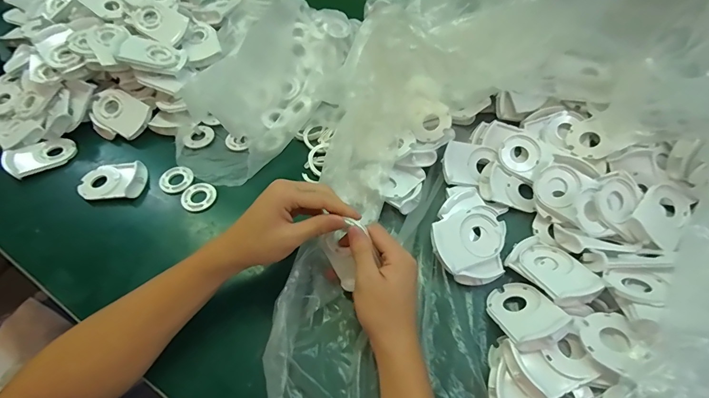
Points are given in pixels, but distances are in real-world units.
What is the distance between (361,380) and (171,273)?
20.7 cm

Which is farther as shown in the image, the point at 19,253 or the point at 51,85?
the point at 51,85

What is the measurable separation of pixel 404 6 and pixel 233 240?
44.0 centimetres

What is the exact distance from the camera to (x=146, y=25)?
0.584 m

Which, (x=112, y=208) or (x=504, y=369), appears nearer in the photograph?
(x=504, y=369)

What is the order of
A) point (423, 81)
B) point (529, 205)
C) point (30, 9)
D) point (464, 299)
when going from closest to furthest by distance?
point (464, 299) → point (529, 205) → point (423, 81) → point (30, 9)

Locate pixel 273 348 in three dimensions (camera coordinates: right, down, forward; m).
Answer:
(-0.077, 0.142, 0.352)

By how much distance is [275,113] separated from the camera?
0.559 metres

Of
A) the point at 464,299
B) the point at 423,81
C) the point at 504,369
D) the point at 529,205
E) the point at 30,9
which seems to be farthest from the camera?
the point at 30,9

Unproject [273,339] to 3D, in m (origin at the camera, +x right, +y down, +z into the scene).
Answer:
(-0.078, 0.135, 0.355)

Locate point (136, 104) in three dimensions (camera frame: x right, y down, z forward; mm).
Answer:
(-326, -142, 553)

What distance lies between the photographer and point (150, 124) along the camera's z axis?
1.831 feet

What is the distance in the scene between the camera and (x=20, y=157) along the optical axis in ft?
1.760

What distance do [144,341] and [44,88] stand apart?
0.471 m

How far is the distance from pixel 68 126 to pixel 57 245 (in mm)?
198

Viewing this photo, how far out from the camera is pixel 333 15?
0.635 metres

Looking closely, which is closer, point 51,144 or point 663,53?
point 663,53

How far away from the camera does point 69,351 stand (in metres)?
0.324

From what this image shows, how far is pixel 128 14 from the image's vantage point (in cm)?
59.4

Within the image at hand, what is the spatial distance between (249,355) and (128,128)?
1.288 ft

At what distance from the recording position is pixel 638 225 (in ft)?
1.327

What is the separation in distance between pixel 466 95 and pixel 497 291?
0.264 metres

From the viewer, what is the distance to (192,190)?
499 millimetres
